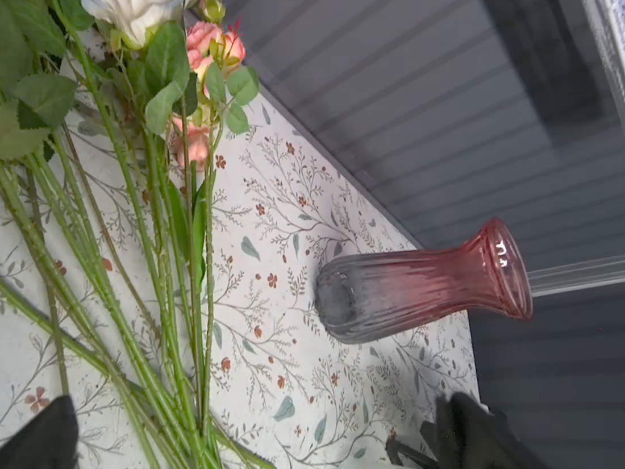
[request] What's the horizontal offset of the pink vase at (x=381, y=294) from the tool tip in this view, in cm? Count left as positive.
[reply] -14.1
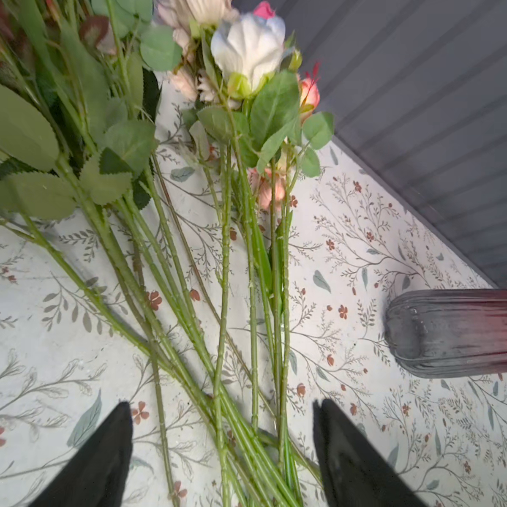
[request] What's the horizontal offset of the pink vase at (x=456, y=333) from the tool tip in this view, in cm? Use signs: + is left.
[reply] -25.4
